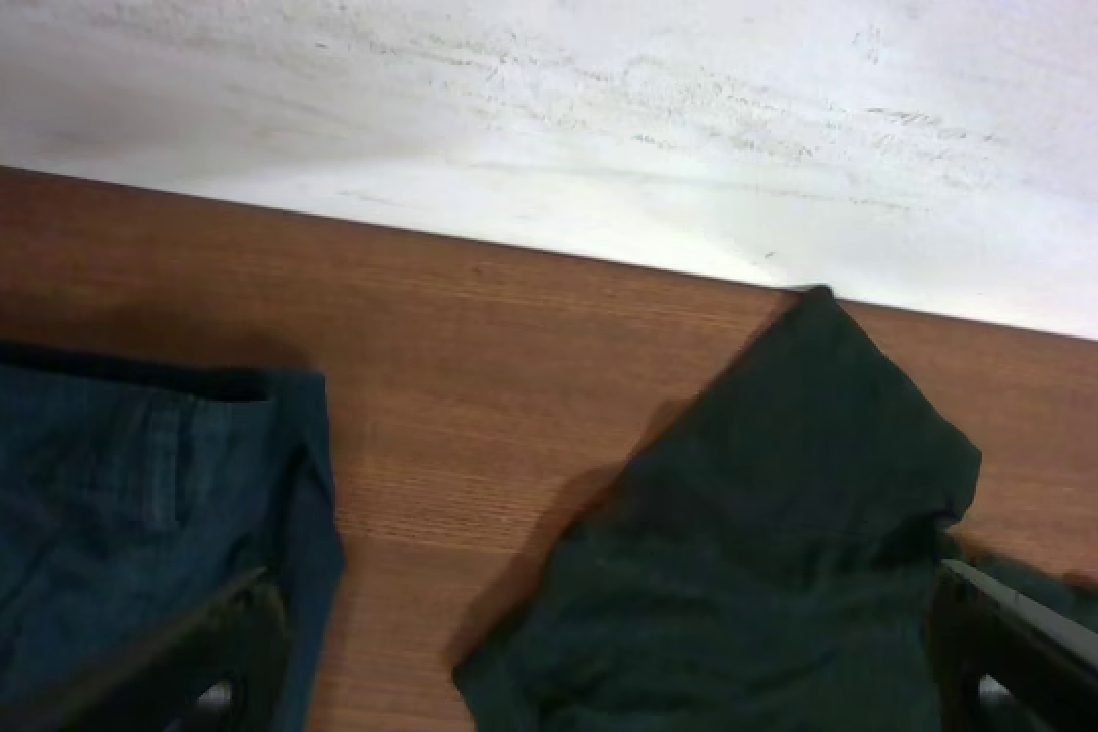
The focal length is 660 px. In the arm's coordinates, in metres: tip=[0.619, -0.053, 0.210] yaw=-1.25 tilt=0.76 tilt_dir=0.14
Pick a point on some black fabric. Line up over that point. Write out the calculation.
Black fabric: pixel (722, 613)
Spot straight below the gripper: (522, 572)
Error right in the picture ≈ 0.093 m
Error up in the picture ≈ -0.017 m
Picture right, in the arm's axes = (cos(yaw), sin(yaw)) = (cos(-1.25), sin(-1.25)) = (0.315, -0.949)
Picture up, in the arm's axes = (-sin(yaw), cos(yaw)) = (0.949, 0.315)
Move = error right × picture right + error up × picture up = 0.093 × (0.315, -0.949) + (-0.017) × (0.949, 0.315) = (0.013, -0.094) m
Goal = tip + move = (0.619, -0.053) + (0.013, -0.094) = (0.632, -0.147) m
Length of the move = √(0.013² + (-0.094)²) = 0.095 m
Lined up to begin with (within 0.02 m)? 0.095 ≥ 0.02, so no
